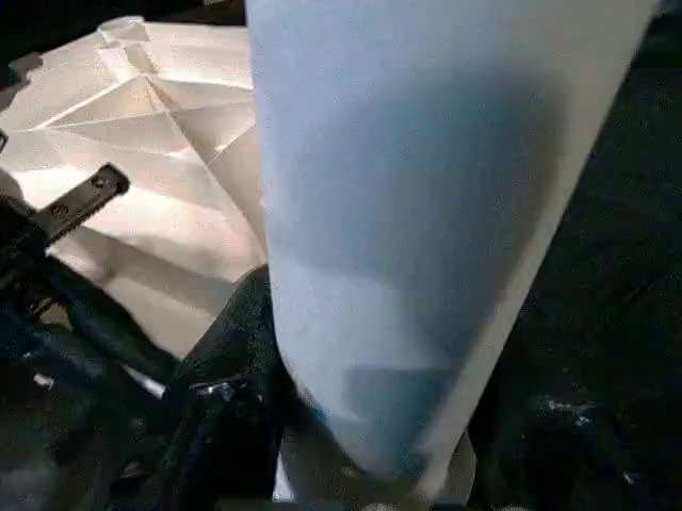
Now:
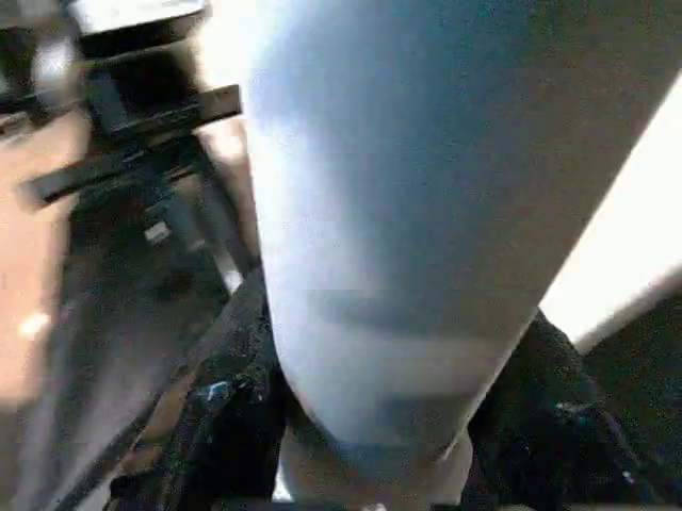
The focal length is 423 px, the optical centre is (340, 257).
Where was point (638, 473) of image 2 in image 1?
on the gripper
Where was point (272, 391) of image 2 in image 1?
on the gripper
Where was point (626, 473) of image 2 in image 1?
on the gripper
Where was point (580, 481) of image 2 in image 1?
on the gripper
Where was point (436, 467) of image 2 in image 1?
on the gripper
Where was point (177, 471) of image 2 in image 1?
on the gripper
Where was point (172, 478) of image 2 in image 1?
on the gripper
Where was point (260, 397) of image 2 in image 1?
on the gripper
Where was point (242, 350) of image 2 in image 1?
on the gripper
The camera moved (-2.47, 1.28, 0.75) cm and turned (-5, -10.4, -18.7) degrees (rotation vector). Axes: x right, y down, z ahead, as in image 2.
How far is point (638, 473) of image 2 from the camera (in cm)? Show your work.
Same point in image 1: it moves with the camera, so can't triangulate
Depth by eye ≈ 5.4 cm
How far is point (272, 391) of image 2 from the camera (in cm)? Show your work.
Same point in image 1: it moves with the camera, so can't triangulate
Depth by eye ≈ 7.4 cm
